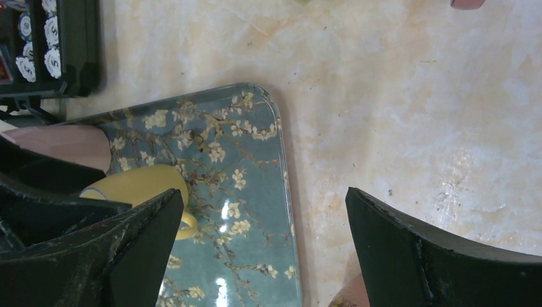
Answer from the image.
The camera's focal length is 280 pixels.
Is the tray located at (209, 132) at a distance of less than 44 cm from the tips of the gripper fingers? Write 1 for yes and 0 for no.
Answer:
1
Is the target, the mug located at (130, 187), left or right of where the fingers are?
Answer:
left
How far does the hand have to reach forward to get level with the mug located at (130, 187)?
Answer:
3.4 in
